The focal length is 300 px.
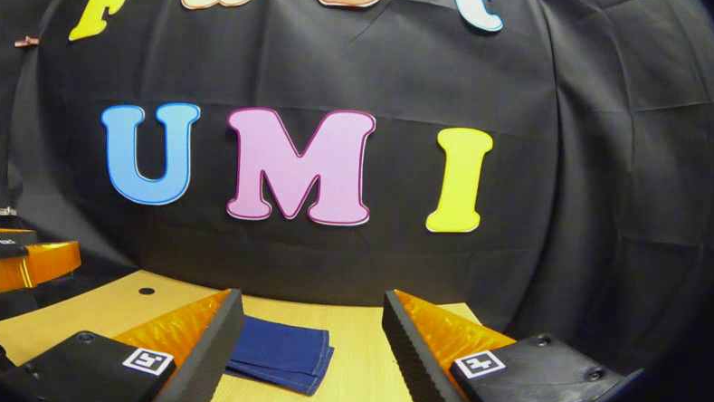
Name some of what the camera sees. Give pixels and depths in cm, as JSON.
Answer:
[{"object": "jeans", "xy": [280, 354], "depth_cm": 58.7}]

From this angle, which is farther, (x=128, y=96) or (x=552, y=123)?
(x=552, y=123)

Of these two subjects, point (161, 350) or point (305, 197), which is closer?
point (161, 350)

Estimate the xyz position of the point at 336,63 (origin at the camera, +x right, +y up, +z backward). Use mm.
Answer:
(-45, 399, -671)

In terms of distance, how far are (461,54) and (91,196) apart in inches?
49.42

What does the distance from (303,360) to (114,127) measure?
0.87 metres

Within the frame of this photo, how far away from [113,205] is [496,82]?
124.5 cm

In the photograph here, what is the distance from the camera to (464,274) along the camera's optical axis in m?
0.82

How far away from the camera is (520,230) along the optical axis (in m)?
0.80

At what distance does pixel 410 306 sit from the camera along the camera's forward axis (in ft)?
0.44

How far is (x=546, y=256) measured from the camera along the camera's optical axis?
0.79 m

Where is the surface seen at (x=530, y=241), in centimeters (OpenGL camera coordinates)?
(55.8, -16.2, -80.6)

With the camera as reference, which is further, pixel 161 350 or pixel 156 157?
pixel 156 157

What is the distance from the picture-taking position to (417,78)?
69.4 centimetres

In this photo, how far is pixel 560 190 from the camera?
76.7 centimetres

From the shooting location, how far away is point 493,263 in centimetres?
81.5

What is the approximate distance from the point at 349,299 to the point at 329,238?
0.25 metres

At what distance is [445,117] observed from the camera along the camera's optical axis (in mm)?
712
